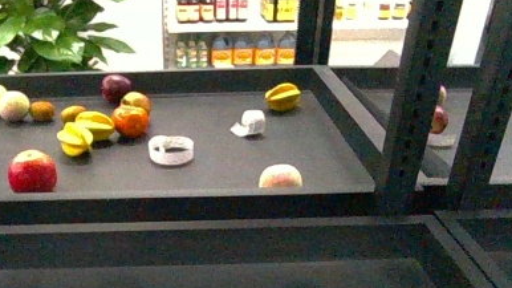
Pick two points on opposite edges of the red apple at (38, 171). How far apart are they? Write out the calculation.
Real span ~ 9.0 cm
Opposite edges: (8, 171), (56, 171)
Apparent span = 56 - 8 = 48 px
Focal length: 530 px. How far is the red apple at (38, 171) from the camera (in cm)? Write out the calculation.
Distance = focal length * real span / apparent span = 530 * 9.0 / 48 = 99.4 cm
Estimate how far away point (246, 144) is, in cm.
123.0
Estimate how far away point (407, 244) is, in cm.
83.2
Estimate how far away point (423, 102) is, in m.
0.759
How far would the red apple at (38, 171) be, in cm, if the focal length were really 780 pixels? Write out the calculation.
Distance = focal length * real span / apparent span = 780 * 9.0 / 48 = 146.2 cm
